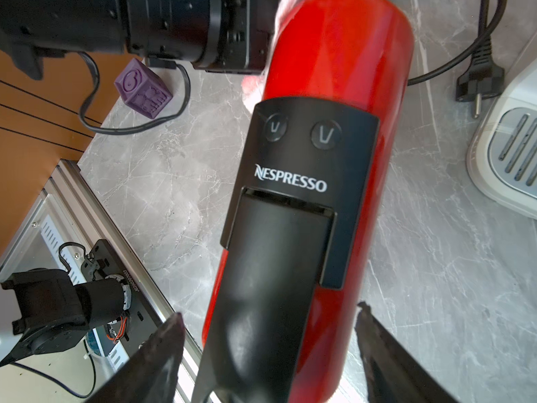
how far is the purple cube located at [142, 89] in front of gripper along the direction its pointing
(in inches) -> Approx. 13.1 inches
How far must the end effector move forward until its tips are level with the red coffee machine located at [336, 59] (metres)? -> Approx. 0.056 metres
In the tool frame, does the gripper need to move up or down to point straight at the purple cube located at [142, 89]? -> Up
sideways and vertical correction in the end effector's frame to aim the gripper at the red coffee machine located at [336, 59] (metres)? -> Right: 0.029 metres / up: 0.093 metres
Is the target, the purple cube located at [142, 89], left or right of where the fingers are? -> Left
